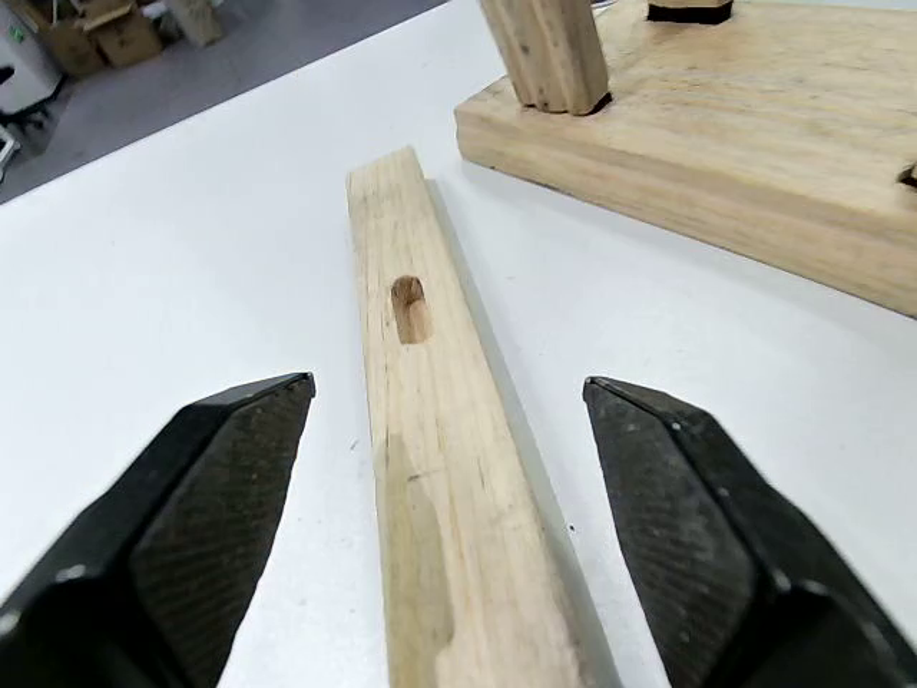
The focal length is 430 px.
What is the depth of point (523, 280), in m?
0.162
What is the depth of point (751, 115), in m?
0.147
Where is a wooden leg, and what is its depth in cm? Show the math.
Location: (546, 39)
Edges: (506, 64), (598, 40)
Apparent size = √((598 - 506)² + (64 - 40)²) = 95 px
Physical size ≈ 3.6 cm
Distance = focal length × physical size / apparent size = 430 × 3.6 / 95 = 16.3 cm
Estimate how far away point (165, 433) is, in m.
0.064
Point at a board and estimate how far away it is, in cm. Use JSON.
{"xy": [755, 135], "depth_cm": 14.0}
